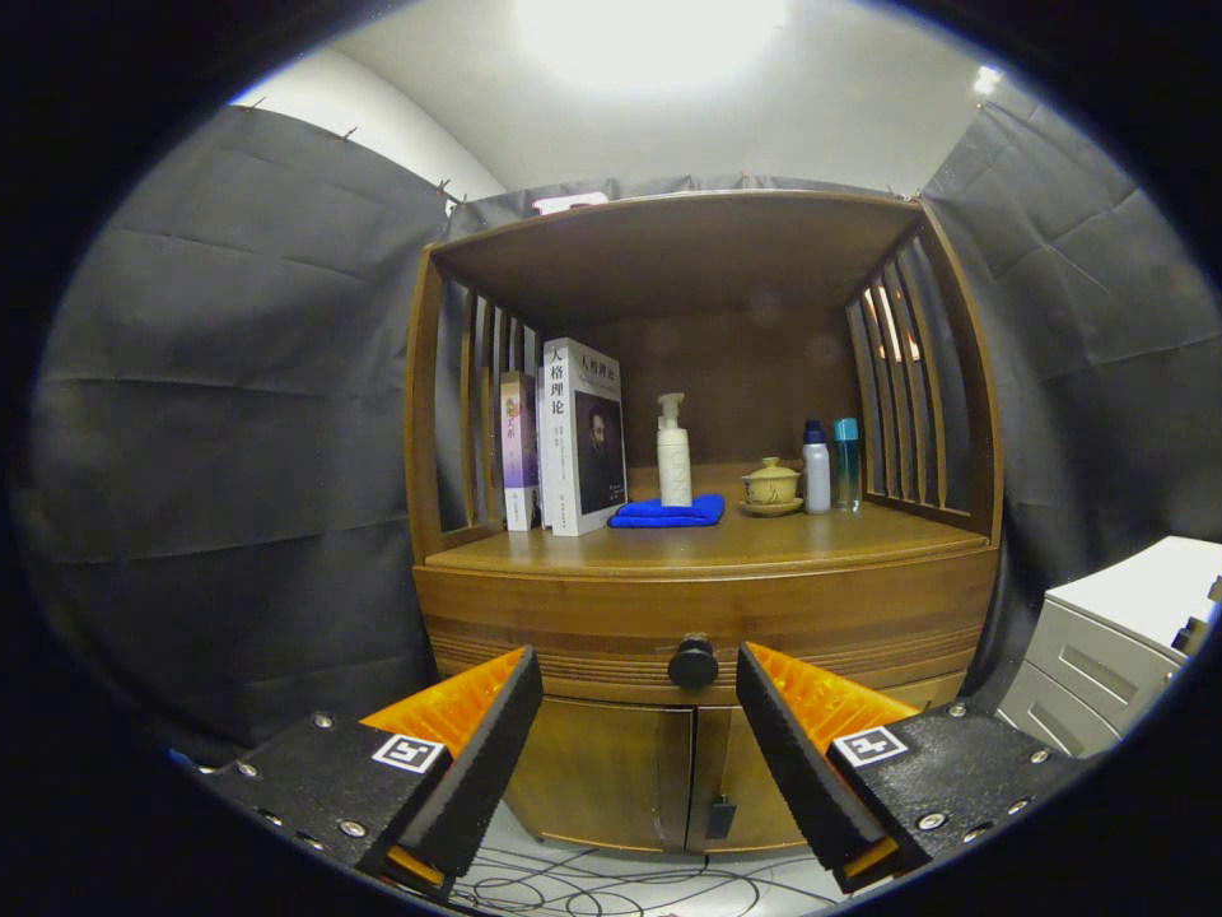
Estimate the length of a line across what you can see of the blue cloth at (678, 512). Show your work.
True size: about 14.1 cm
Endpoints: (611, 518), (724, 508)
Apparent size = sqrt((724 - 611)^2 + (518 - 508)^2) = 113 px
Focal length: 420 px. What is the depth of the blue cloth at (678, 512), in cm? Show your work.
Depth = focal length * true size / apparent size = 420 * 14.1 / 113 = 52.4 cm
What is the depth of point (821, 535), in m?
0.362
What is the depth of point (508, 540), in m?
0.442
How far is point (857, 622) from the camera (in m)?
0.259
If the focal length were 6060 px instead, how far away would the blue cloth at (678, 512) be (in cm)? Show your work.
Depth = focal length * true size / apparent size = 6060 * 14.1 / 113 = 756.2 cm
